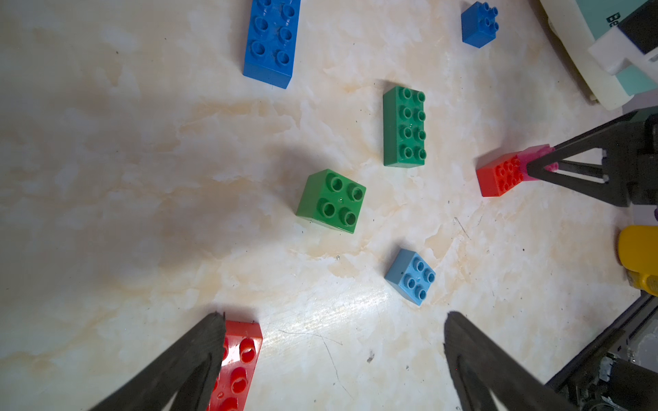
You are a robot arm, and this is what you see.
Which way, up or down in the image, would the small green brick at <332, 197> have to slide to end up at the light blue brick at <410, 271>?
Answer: down
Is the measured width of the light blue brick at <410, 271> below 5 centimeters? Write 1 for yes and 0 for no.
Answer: 1
